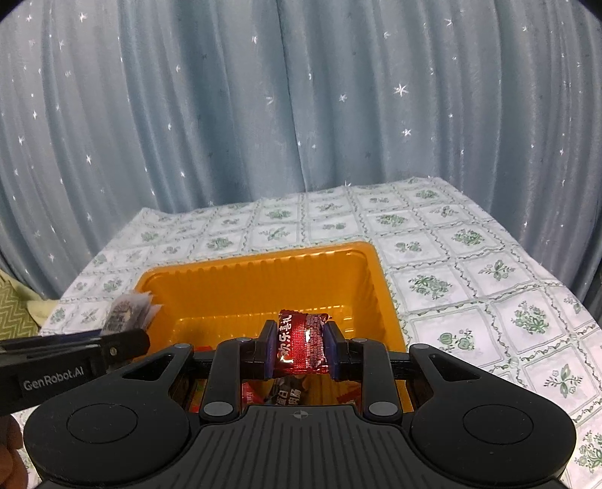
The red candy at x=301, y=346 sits 125 millimeters from the camera.
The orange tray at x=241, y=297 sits 312 millimeters from the camera.
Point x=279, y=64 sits 481 millimeters from the camera.
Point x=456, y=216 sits 431 millimeters from the camera.
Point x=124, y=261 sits 487 millimeters from the camera.
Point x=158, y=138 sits 591 millimeters from the camera.
